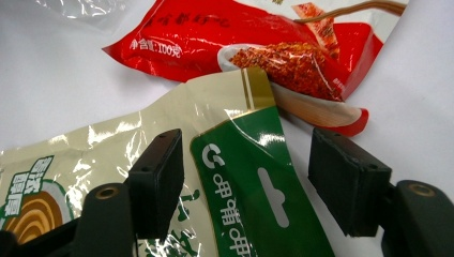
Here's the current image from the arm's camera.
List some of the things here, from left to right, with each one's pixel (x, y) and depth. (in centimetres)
- red seasoning packet: [179, 41]; 12.5 cm
- green and beige packet: [242, 194]; 9.8 cm

